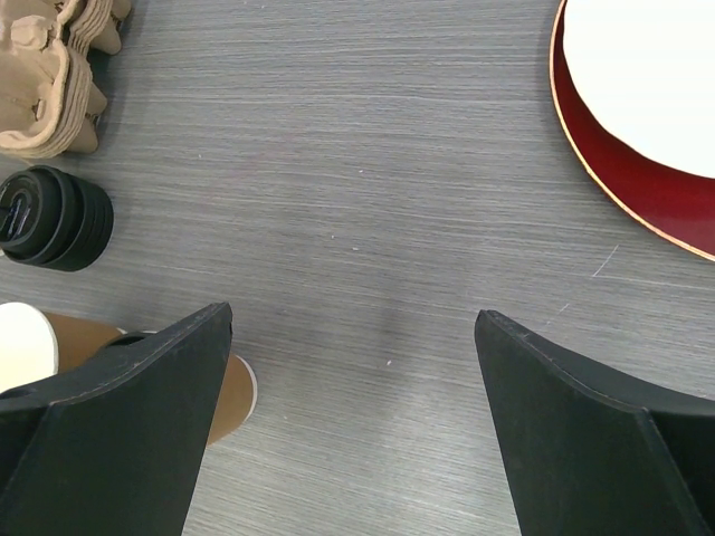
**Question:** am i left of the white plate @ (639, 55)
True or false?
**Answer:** True

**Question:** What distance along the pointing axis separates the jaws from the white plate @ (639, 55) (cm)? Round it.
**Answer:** 21 cm

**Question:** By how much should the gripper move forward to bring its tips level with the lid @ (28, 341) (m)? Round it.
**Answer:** 0.07 m

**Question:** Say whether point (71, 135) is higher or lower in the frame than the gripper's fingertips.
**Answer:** Higher

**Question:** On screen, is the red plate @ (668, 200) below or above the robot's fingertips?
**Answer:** Above

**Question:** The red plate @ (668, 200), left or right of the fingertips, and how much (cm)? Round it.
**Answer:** 20 cm right

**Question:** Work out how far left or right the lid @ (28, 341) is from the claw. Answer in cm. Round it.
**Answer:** 22 cm left

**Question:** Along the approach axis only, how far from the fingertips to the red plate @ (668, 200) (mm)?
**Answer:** 131 mm

